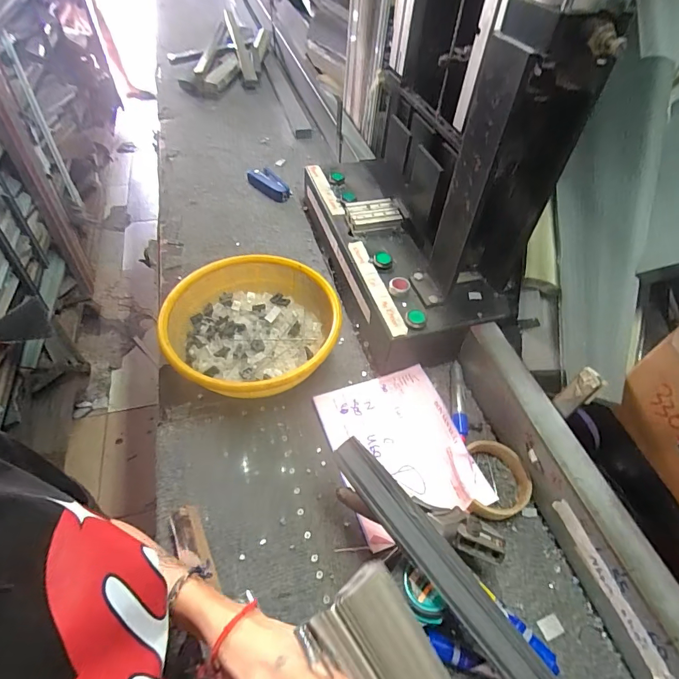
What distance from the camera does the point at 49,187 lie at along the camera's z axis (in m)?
1.306

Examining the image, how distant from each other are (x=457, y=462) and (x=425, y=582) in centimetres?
13.8

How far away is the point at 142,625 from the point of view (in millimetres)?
246

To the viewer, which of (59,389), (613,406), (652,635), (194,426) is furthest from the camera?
(59,389)

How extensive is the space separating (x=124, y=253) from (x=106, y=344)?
533 millimetres

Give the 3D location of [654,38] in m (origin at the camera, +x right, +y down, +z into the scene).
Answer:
(0.510, -0.486, 0.651)

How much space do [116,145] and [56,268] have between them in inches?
42.72

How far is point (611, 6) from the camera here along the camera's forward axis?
0.303m

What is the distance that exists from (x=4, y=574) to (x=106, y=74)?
245.5 centimetres

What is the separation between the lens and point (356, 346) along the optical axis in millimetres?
607

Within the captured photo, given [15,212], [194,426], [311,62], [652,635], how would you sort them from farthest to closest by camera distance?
[15,212] → [311,62] → [194,426] → [652,635]

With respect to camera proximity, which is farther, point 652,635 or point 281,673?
point 652,635

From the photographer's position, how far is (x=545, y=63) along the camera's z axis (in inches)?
13.46

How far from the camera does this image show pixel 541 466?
0.448m

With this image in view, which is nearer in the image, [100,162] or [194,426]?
[194,426]

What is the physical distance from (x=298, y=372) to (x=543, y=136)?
0.371m

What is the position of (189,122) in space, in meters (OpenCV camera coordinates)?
(-0.364, -0.527, 0.980)

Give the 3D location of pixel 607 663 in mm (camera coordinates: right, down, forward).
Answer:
(253, 305, 379)

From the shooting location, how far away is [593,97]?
1.246 ft

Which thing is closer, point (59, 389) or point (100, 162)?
point (59, 389)

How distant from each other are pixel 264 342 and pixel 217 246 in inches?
10.05

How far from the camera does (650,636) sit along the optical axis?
1.135 feet

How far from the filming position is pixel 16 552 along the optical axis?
0.213m
